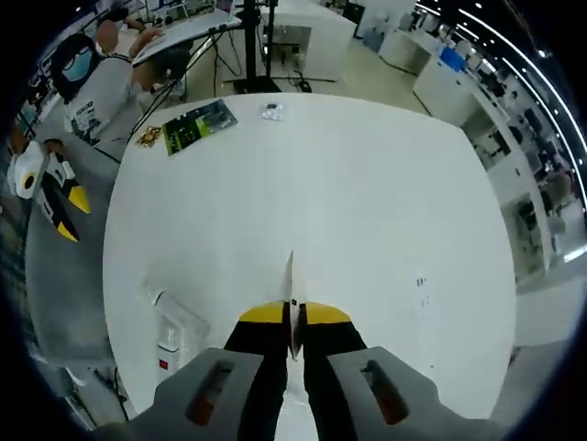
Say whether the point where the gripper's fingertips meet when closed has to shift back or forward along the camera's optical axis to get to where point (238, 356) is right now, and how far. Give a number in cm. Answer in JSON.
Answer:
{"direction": "back", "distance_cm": 7.4}

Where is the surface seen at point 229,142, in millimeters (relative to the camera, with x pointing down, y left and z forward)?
(-141, 125, 338)

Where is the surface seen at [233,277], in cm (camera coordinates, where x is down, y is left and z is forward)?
(8.6, 8.8, 25.6)

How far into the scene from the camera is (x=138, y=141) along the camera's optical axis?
0.316m

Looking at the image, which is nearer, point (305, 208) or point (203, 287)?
point (203, 287)

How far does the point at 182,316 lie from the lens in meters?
0.203

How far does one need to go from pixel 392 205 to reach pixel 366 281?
0.152m

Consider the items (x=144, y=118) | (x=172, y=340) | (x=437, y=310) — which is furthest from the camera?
(x=144, y=118)

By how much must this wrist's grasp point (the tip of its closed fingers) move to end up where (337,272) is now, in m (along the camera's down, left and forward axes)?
(0.027, -0.051, 0.150)

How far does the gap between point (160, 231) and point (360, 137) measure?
43.3 centimetres

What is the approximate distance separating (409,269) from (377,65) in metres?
3.179

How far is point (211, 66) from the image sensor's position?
160.8 centimetres

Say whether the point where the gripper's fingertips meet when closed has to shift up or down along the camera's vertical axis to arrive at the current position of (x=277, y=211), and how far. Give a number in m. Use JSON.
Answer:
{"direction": "up", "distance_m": 0.063}

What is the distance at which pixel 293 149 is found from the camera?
34.8 cm

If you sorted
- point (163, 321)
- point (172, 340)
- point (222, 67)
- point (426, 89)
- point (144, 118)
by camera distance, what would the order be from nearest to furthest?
1. point (172, 340)
2. point (163, 321)
3. point (144, 118)
4. point (222, 67)
5. point (426, 89)

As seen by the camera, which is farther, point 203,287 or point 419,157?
point 419,157

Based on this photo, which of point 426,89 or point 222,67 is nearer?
point 222,67

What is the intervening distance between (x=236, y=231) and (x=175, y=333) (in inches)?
7.21

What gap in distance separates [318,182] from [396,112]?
1.260ft

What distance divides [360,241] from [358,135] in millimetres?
239

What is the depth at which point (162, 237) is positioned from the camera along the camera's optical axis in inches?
10.22

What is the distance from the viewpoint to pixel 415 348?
24.0 centimetres

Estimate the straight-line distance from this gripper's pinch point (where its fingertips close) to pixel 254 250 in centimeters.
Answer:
16.3

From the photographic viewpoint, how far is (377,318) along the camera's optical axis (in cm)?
25.7

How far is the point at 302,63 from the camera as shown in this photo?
146.9cm

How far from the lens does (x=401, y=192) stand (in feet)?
1.141

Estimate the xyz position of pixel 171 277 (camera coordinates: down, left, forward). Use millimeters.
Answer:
(92, 187, 241)
